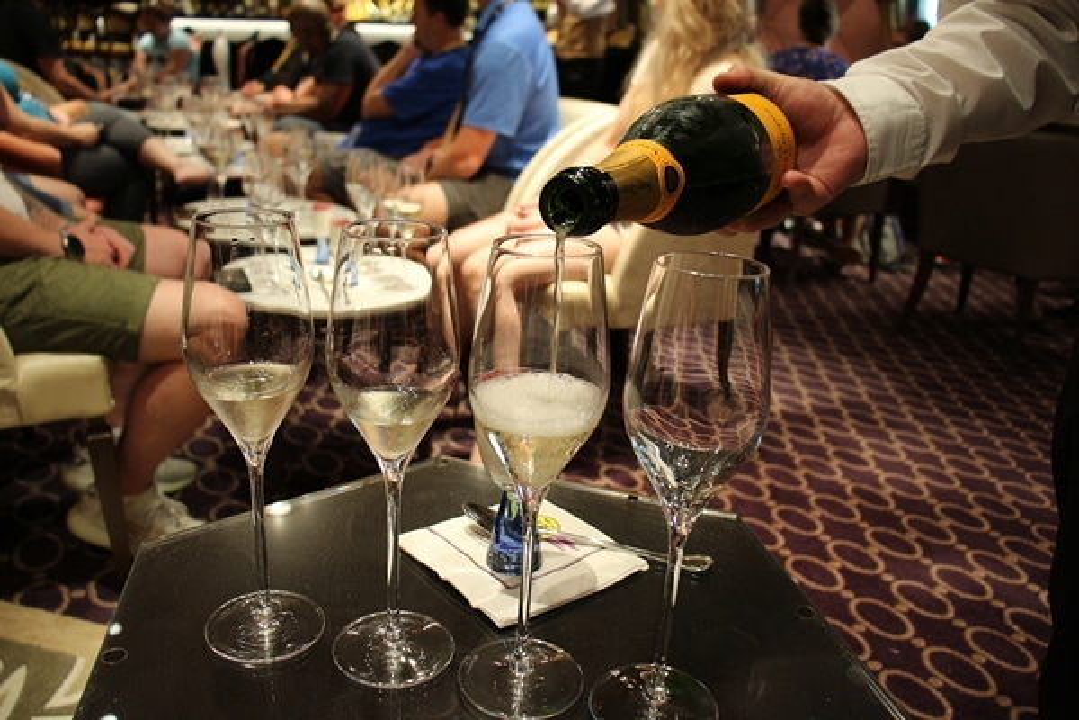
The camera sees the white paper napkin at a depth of 756 millimeters.
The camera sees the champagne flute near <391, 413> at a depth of 645 millimeters.
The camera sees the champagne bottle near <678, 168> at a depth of 729 millimeters.
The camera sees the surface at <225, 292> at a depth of 669 millimeters.
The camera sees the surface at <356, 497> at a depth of 866 millimeters.
